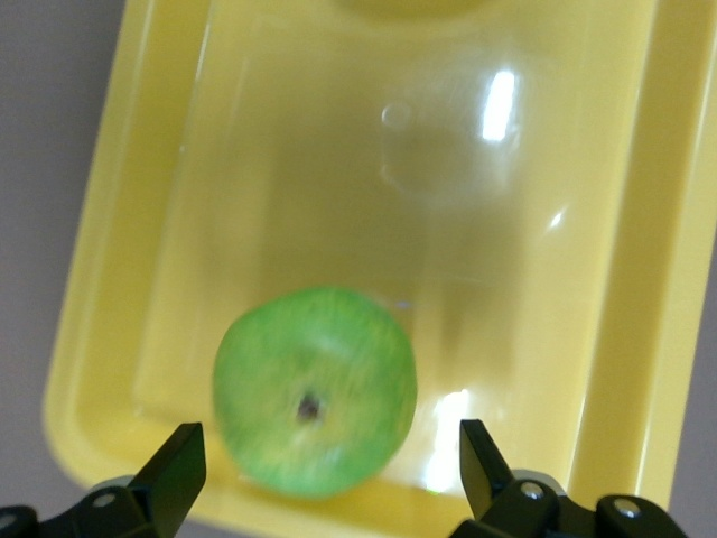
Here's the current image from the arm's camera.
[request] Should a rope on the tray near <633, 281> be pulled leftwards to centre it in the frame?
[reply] Yes
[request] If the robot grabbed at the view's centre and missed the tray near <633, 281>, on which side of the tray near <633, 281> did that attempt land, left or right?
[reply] Left
